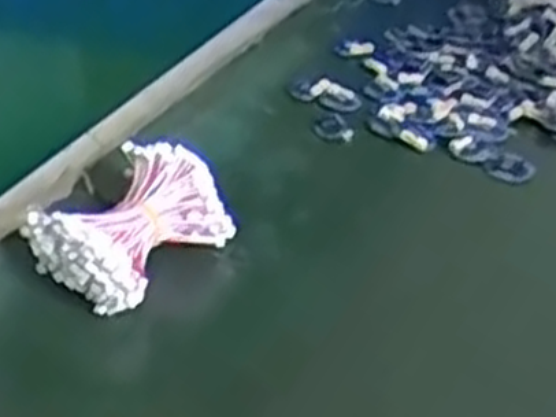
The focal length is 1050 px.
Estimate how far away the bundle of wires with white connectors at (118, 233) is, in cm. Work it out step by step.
Edge pixels: (40, 273), (205, 160)
Real span ≈ 10.8 cm
Span in the image = sqrt((205 - 40)^2 + (273 - 160)^2) = 200 px
Distance from the camera = focal length * real span / span in the image = 1050 * 10.8 / 200 = 56.7 cm
